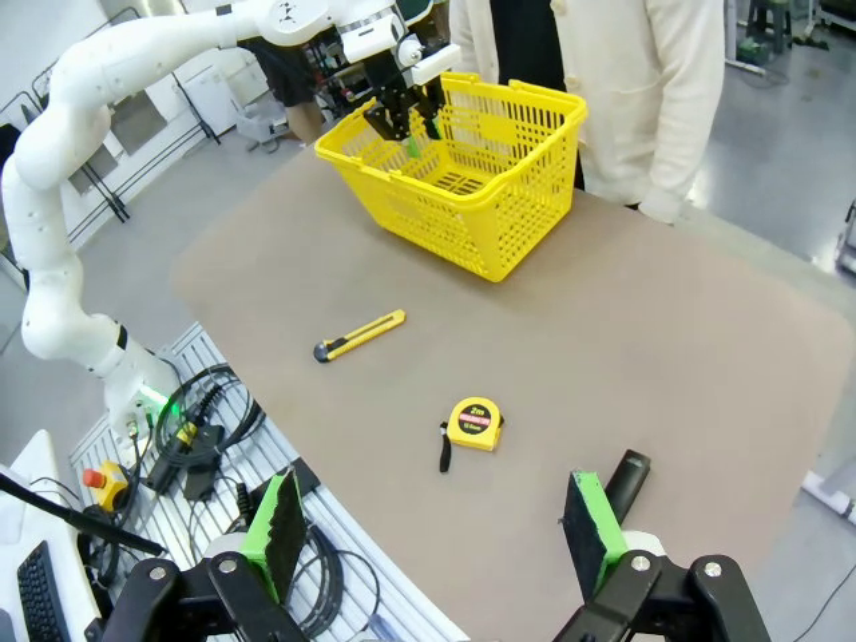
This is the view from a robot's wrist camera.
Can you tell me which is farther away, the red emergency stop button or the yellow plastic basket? red emergency stop button
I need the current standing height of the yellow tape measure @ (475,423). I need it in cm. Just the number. 2.3
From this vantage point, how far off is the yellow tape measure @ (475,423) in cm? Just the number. 54.5
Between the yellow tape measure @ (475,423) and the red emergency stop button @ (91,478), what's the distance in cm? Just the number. 76.6
